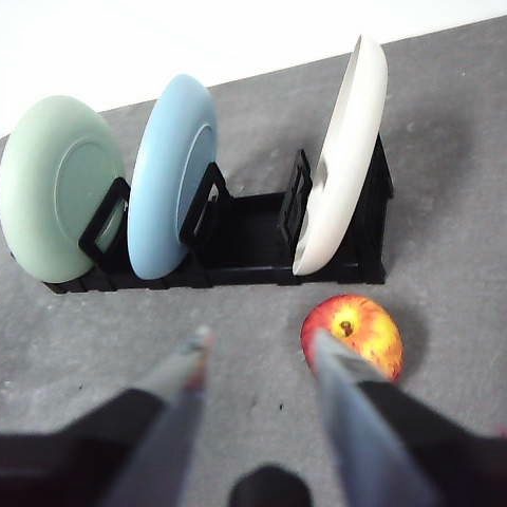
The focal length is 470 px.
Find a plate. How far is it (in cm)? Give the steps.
Pixel: (62, 161)
Edge pixels: (26, 270), (83, 104)
Apparent size = sqrt((83 - 26)**2 + (270 - 104)**2) = 176 px
True size ~ 17.9 cm
Distance = focal length * true size / apparent size = 470 * 17.9 / 176 = 47.8 cm
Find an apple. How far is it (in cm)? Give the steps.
Pixel: (356, 319)
Edge pixels: (301, 328), (401, 341)
Apparent size = sqrt((401 - 301)**2 + (341 - 328)**2) = 101 px
True size ~ 6.9 cm
Distance = focal length * true size / apparent size = 470 * 6.9 / 101 = 32.1 cm
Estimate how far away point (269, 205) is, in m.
0.525
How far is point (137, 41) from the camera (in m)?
0.758
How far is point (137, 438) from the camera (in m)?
0.078
